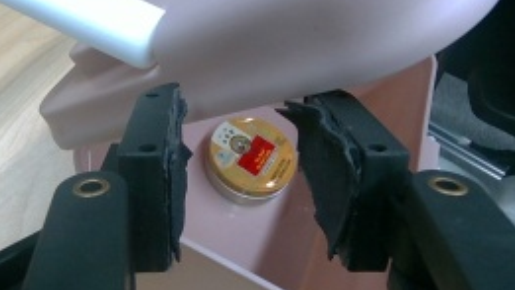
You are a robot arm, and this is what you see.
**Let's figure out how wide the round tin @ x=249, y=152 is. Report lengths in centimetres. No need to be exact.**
7 cm

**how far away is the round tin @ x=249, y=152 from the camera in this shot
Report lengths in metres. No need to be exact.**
0.33 m

